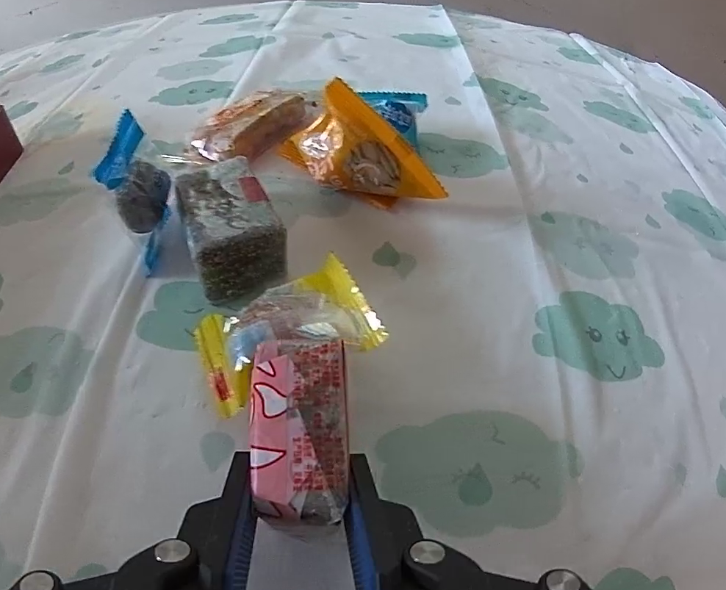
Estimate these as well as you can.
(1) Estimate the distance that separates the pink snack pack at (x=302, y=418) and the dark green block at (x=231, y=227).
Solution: Somewhere around 3.4 in.
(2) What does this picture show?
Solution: It shows several small wrapped snacks on a white tablecloth with a green cloud pattern, with the black jaws of a gripper at the bottom.
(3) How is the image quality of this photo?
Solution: The photo is fairly soft, with fine details and small print slightly blurred.
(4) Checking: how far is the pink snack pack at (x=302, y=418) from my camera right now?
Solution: Its depth is about 4.2 in.
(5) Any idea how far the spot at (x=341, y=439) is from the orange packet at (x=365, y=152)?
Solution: approx 5.1 in
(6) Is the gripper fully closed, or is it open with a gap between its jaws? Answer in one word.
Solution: Open
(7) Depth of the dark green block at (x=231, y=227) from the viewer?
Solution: Around 6.4 in.
